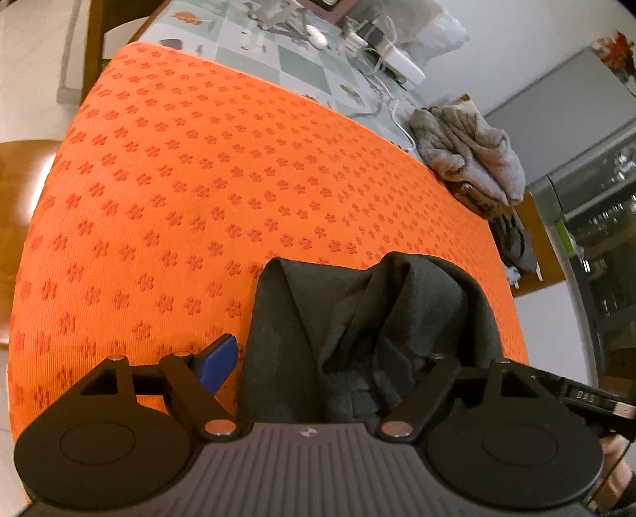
(1) please estimate depth for the point at 283,42
Report lengths in mm.
Solution: About 428 millimetres from the camera.
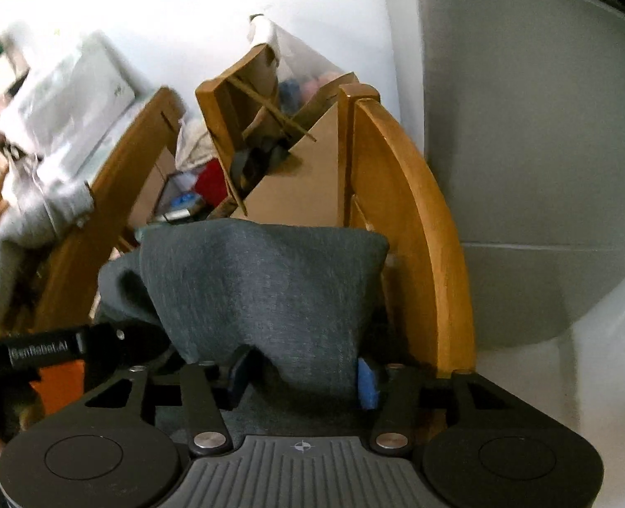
(2) please estimate depth for the point at 425,275
Report lengths in mm.
Solution: About 153 millimetres from the camera.
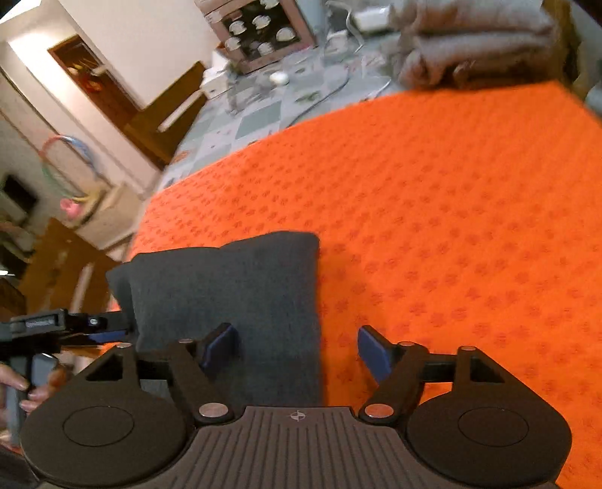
(3) please estimate depth for the point at 93,206
Report lengths in mm.
Solution: About 2277 millimetres from the camera.
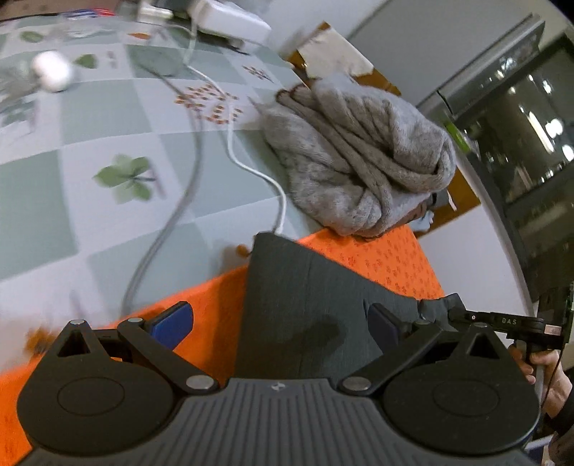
(4) please estimate depth for the point at 143,57
Report lengths in mm.
Solution: About 265 millimetres from the camera.
